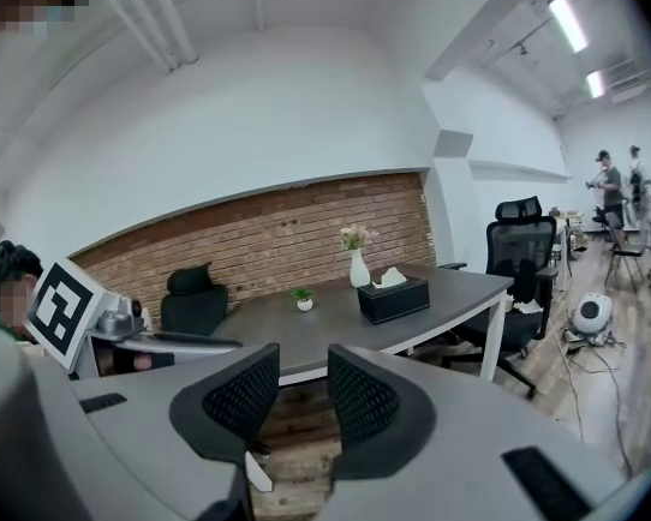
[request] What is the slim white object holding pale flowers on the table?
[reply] It is a vase.
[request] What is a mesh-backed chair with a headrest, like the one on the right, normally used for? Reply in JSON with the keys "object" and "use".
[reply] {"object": "office chair", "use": "sitting at a desk"}
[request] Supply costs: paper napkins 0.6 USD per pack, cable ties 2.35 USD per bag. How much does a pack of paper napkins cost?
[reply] A pack of paper napkins costs 0.6 USD.
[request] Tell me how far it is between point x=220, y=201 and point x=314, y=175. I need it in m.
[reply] 0.604
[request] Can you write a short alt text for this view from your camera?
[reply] A wide-angle view of a white-walled office with grey desks, black chairs and a strip of brick wall.
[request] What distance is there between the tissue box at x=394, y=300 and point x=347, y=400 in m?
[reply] 0.487
